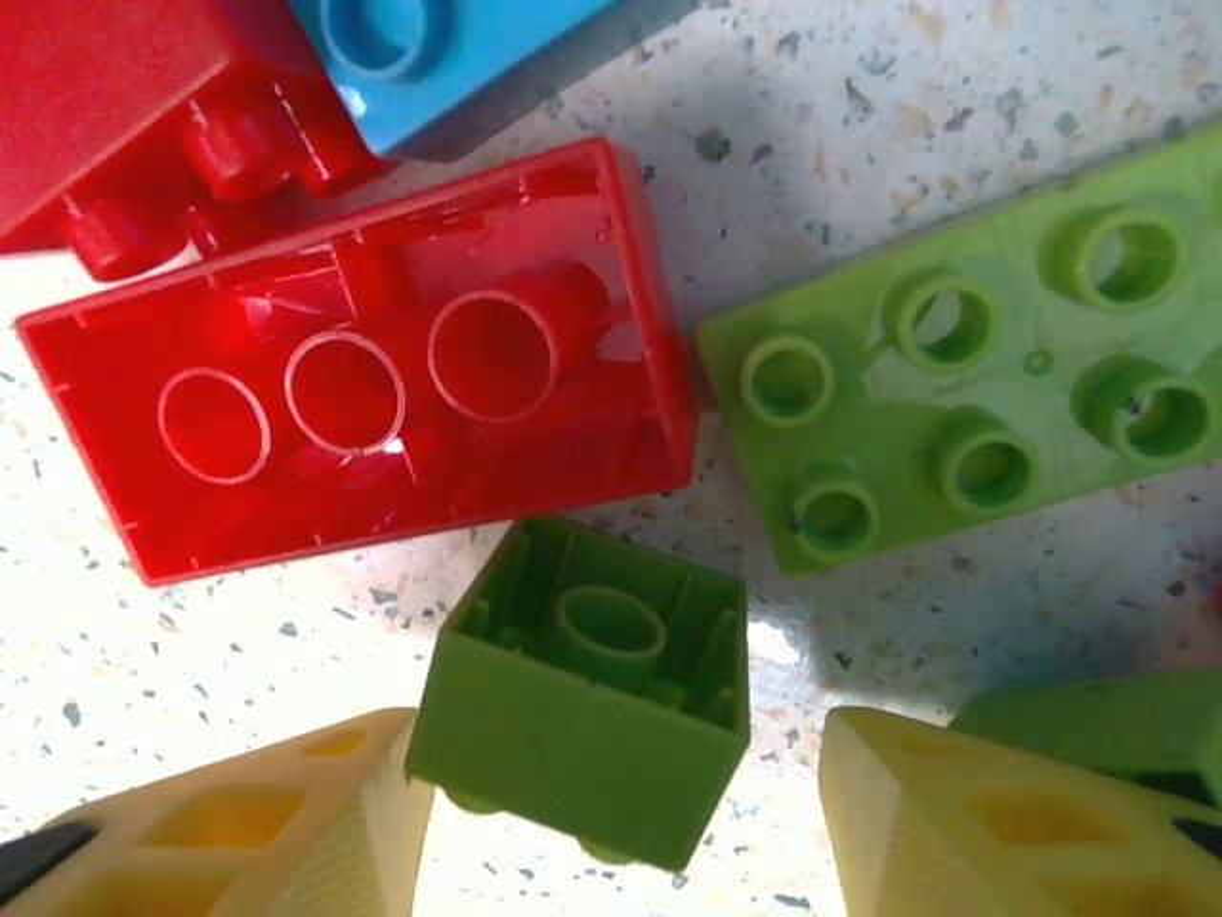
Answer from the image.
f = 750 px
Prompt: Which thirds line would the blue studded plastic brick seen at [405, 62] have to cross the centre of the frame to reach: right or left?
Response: right

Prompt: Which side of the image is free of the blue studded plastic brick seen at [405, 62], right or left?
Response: right

